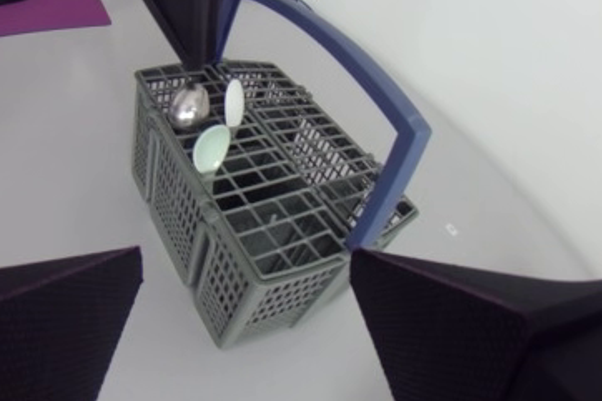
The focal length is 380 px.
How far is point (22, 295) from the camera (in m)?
0.05
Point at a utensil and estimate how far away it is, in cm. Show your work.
Location: (190, 105)
Edge pixels: (188, 84), (188, 127)
Span in pixels = 127 − 84 = 43 px
Actual span ≈ 3.2 cm
Distance from the camera = focal length × actual span ÷ span in pixels = 380 × 3.2 ÷ 43 = 28.3 cm
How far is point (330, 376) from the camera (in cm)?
27.0
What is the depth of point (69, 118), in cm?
42.3
